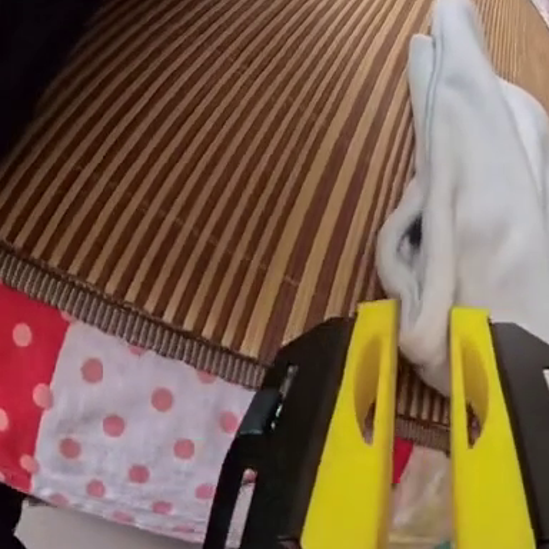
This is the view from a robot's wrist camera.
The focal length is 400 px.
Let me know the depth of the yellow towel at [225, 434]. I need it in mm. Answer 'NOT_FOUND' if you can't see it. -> NOT_FOUND
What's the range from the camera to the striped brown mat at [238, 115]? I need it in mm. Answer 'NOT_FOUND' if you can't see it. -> 204 millimetres, roughly.
